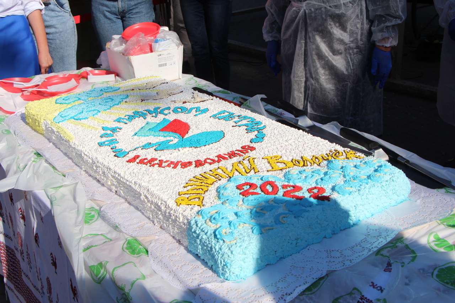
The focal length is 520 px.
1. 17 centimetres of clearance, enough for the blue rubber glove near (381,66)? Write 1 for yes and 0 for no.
1
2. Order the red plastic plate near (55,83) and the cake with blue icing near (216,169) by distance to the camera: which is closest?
the cake with blue icing
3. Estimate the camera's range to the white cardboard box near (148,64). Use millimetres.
2239 millimetres
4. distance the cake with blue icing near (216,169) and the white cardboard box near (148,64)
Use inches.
35.4 inches
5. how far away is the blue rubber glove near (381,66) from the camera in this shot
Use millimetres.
2222 millimetres
